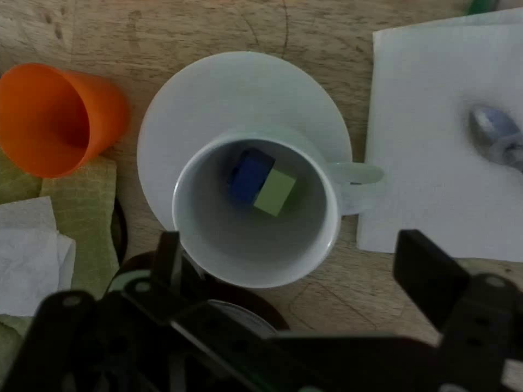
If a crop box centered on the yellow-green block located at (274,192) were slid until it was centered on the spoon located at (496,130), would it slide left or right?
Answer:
right
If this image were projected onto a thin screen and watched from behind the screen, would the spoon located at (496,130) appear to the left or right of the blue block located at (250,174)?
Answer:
left
